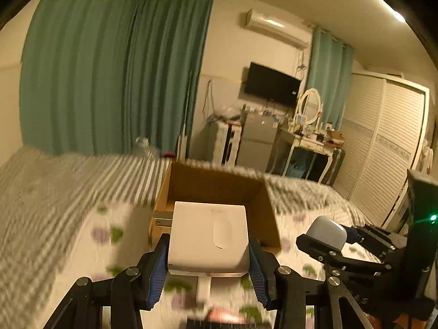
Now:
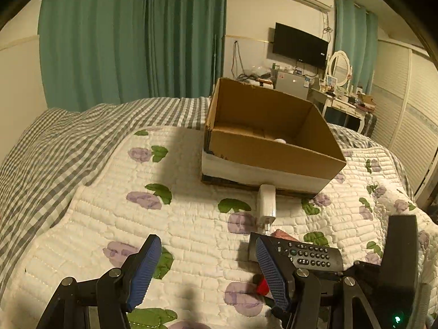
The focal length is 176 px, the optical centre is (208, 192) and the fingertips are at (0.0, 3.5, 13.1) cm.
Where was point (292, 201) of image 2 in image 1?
[232, 278]
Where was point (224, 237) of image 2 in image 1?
[168, 314]
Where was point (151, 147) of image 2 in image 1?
[110, 228]
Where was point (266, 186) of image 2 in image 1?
[203, 276]
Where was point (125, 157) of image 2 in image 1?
[88, 238]
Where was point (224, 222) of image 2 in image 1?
[168, 301]
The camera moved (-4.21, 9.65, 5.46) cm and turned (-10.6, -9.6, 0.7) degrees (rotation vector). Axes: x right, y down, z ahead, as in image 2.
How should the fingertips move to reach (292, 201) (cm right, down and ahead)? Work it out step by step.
Same point in image 1: (232, 278)
Lens distortion: too large to triangulate
Estimated depth ≈ 28.1 cm
Right of the camera ≈ 14.8 cm
Down from the camera ≈ 1.5 cm
Offset = (right, down, depth) − fingertips = (14.8, 1.5, 28.1) − (0.0, 3.5, 13.1) = (14.8, -2.0, 15.0) cm
Between the fingers? no
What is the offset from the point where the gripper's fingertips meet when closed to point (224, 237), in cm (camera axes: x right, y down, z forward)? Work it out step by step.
Same point in image 1: (168, 314)
Lens distortion: too large to triangulate
Estimated depth ≈ 22.4 cm
Right of the camera ≈ 2.2 cm
Down from the camera ≈ 5.8 cm
Offset = (right, down, depth) − fingertips = (2.2, 5.8, 22.4) − (0.0, 3.5, 13.1) = (2.2, 2.3, 9.3) cm
Between the fingers? no
